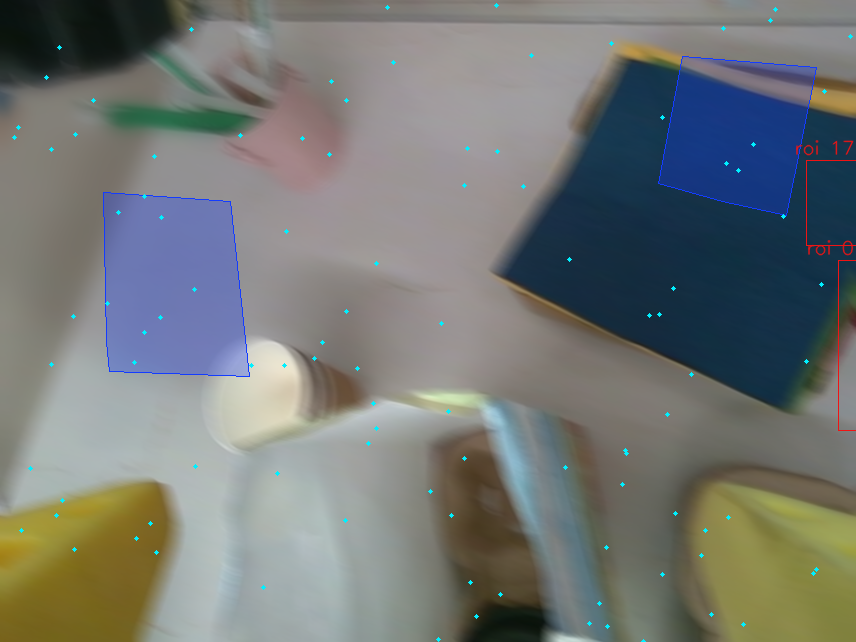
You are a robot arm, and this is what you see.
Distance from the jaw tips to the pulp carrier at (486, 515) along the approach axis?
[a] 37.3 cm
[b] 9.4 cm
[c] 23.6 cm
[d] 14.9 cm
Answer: [c] 23.6 cm
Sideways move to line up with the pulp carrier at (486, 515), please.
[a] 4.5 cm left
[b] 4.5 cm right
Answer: [b] 4.5 cm right
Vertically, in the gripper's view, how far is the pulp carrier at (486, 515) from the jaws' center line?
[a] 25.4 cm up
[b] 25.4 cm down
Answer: [b] 25.4 cm down
